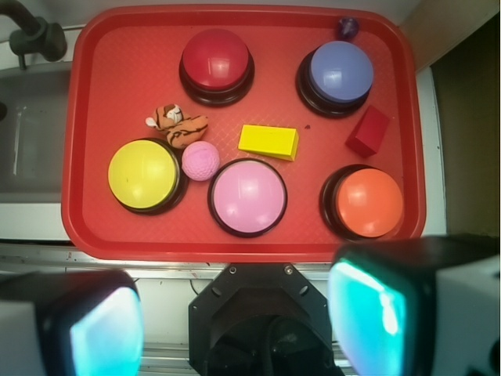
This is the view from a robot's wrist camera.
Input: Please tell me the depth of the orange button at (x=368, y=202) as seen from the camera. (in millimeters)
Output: 261 mm
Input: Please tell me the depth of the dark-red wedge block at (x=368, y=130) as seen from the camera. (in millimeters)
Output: 284 mm
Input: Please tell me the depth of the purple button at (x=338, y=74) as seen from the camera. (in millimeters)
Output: 271 mm
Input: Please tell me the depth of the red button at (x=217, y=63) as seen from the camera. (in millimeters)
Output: 275 mm
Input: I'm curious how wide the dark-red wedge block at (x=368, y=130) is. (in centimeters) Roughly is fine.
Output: 3 cm
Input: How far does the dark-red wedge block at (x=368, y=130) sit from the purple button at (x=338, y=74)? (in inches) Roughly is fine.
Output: 3 in
